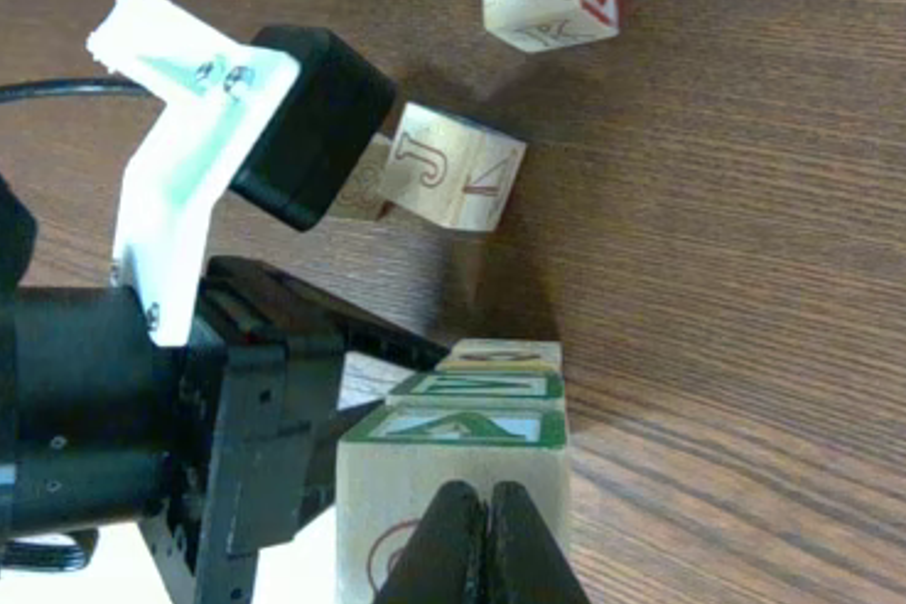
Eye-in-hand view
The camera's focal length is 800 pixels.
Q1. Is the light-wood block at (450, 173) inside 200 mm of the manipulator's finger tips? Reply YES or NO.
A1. YES

